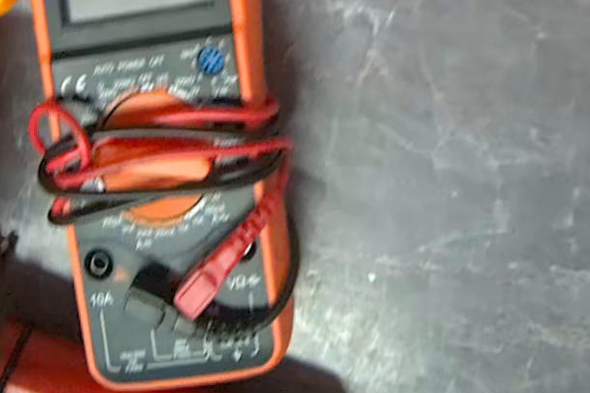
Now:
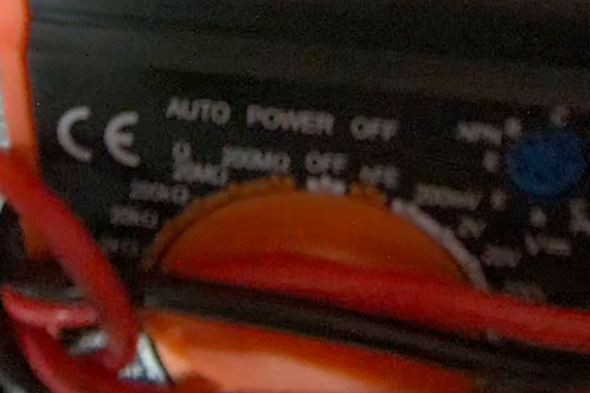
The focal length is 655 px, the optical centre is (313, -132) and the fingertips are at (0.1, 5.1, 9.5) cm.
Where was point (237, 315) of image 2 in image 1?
[126, 136]
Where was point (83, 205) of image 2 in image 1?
[71, 114]
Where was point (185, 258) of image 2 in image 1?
[106, 125]
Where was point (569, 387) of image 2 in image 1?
[242, 139]
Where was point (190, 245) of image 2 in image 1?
[107, 120]
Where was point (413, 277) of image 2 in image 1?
[180, 114]
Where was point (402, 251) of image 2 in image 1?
[175, 104]
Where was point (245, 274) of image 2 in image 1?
[126, 125]
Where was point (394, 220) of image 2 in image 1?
[171, 94]
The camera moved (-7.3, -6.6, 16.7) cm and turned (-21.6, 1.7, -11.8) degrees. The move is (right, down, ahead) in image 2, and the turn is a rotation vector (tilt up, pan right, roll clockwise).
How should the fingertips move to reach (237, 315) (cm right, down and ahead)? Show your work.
Same point in image 1: (126, 136)
Lens distortion: small
With the camera's turn undone = (126, 136) rotated by (21.6, -1.7, 11.8) degrees = (94, -164)
Disparity in y = -164 − 315 = -479 px
Pixels from centre = -164 − (-132) = -32 px
Depth = (focal length × move down − pixels from centre × move ahead) ÷ disparity = (655 × (-6.6) − (-32) × 16.7) ÷ (-479) = (-4323 − (-534.4)) ÷ (-479) = -3788.6 ÷ (-479) = 7.9 cm
Right of the camera ≈ -0.9 cm
Down from the camera ≈ 5.1 cm
Offset = (right, down, depth) − fingertips = (-0.9, 5.1, 7.9) − (0.1, 5.1, 9.5) = (-1.0, 0.0, -1.6) cm
Between the fingers? yes
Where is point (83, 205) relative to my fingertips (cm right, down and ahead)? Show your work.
Same point in image 1: (71, 114)
Lens distortion: small
With the camera's turn undone = (71, 114) rotated by (21.6, -1.7, 11.8) degrees = (43, -194)
Disparity in y = -194 − 205 = -399 px
Pixels from centre = -194 − (-132) = -62 px
Depth = (focal length × move down − pixels from centre × move ahead) ÷ disparity = (655 × (-6.6) − (-62) × 16.7) ÷ (-399) = (-4323 − (-1035.4)) ÷ (-399) = -3287.6 ÷ (-399) = 8.2 cm
Right of the camera ≈ -2.9 cm
Down from the camera ≈ 4.0 cm
Offset = (right, down, depth) − fingertips = (-2.9, 4.0, 8.2) − (0.1, 5.1, 9.5) = (-3.0, -1.1, -1.3) cm
Between the fingers? maybe
